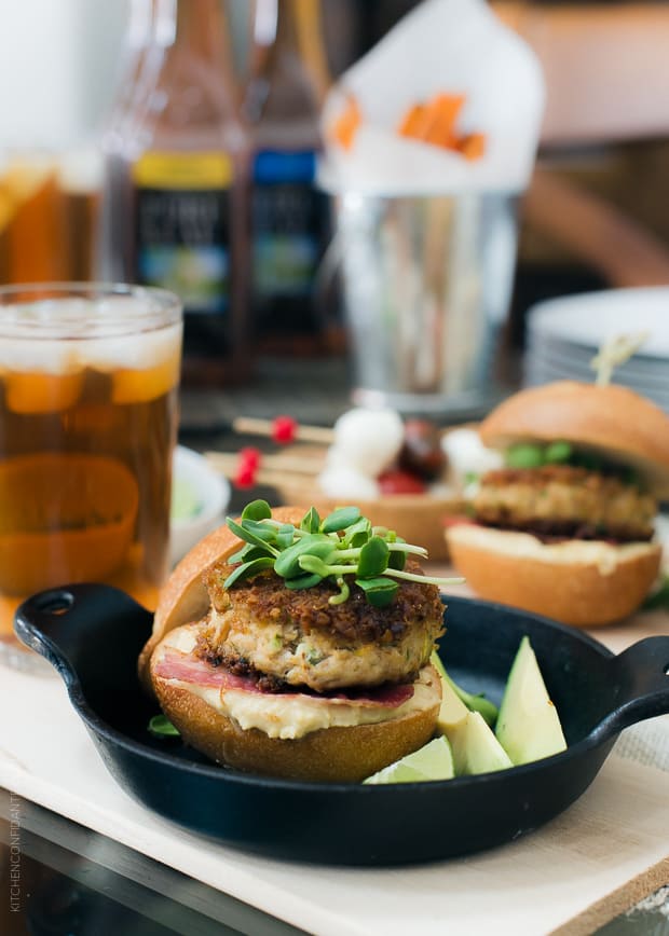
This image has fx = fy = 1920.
1. Length of the microgreen garnish at column 326, row 552 (longest side)?
6.3 centimeters
2. Would a 4 centimeters slot accommodate the slider sandwich at column 299, row 646 widthwise?
no
3. How much jaw opening does the metal bucket at column 425, row 296 require?
8.6 centimeters
4. Which one is closer up, the microgreen garnish at column 326, row 552 or the metal bucket at column 425, row 296?
the microgreen garnish
